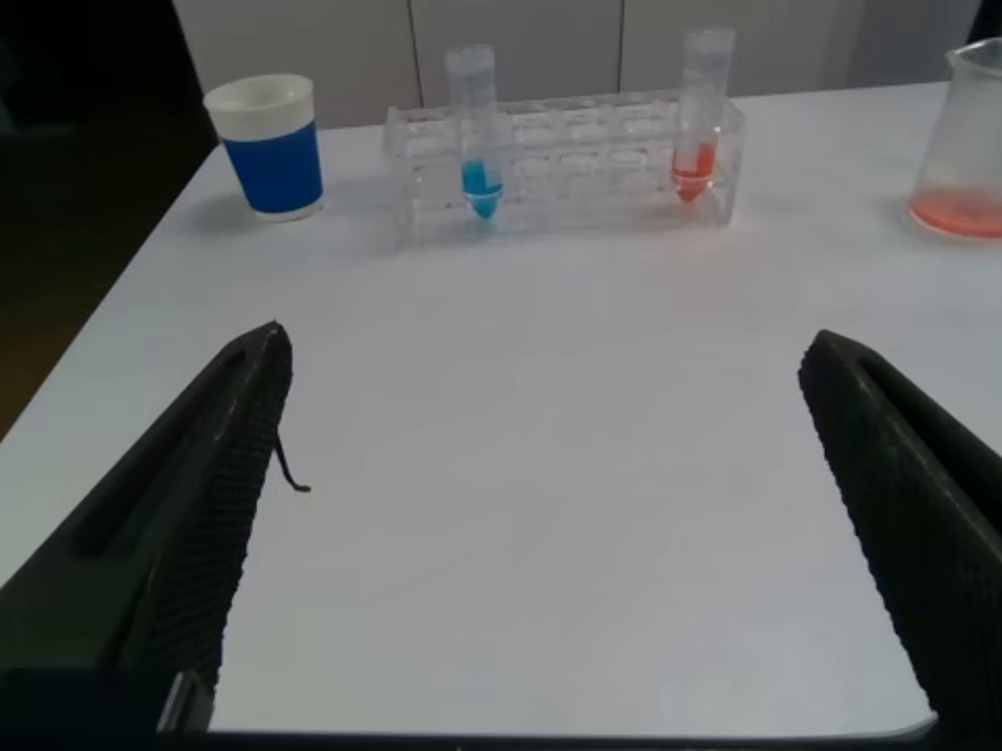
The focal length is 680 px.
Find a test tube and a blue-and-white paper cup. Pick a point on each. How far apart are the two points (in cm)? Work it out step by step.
Test tube: pixel (468, 61), depth: about 43.6 cm
Blue-and-white paper cup: pixel (259, 107), depth: about 46.1 cm
Difference in the image plane: about 14.5 cm
Depth difference = 46.1 - 43.6 = 2.5 cm
Total distance = sqrt(difference in the image plane^2 + depth difference^2) = sqrt(14.5^2 + 2.5^2) = 14.7 cm
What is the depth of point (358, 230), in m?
0.505
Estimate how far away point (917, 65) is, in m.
1.198
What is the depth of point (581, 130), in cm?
48.5
